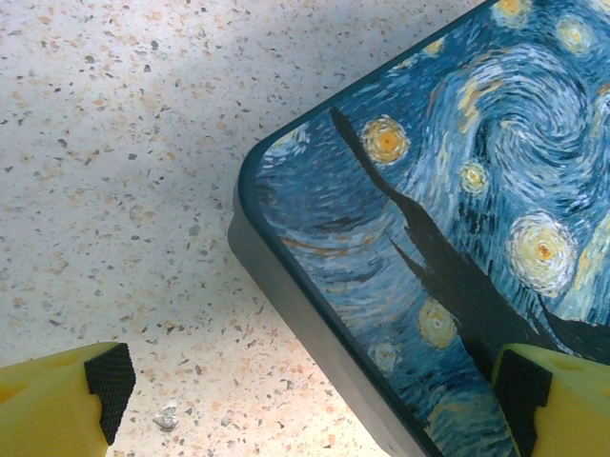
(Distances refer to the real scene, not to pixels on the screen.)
How much distance lies between pixel (153,55) and pixel (477,287), point to point? 0.156 meters
closer one? pixel (536,195) / pixel (6,200) Pixel (536,195)
What's the camera depth reading for pixel (450,33)? 0.109 meters
